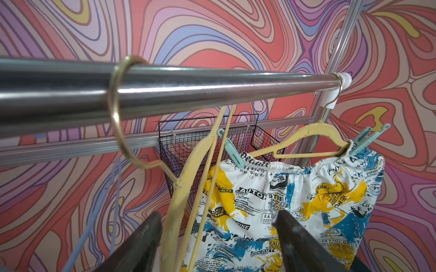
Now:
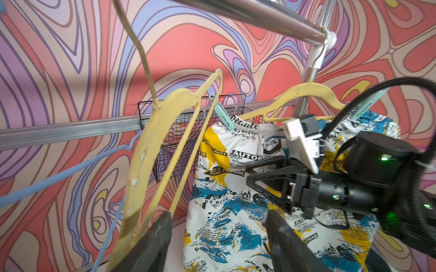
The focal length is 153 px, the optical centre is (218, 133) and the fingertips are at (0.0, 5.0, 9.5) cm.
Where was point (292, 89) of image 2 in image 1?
[303, 129]
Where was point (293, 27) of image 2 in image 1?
[304, 88]
